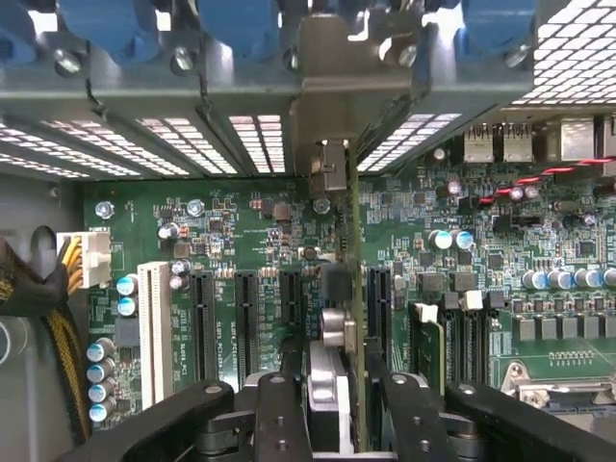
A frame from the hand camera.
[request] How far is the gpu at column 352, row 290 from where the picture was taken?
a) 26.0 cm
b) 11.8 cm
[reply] b
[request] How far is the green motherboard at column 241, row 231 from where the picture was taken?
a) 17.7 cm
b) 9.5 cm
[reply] a
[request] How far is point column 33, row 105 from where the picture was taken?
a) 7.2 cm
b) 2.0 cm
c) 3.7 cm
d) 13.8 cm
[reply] a
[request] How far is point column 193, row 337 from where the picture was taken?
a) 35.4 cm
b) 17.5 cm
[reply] b
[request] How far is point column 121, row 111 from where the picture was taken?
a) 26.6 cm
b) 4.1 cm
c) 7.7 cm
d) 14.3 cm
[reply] c
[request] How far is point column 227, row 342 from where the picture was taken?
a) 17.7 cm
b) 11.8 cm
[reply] a
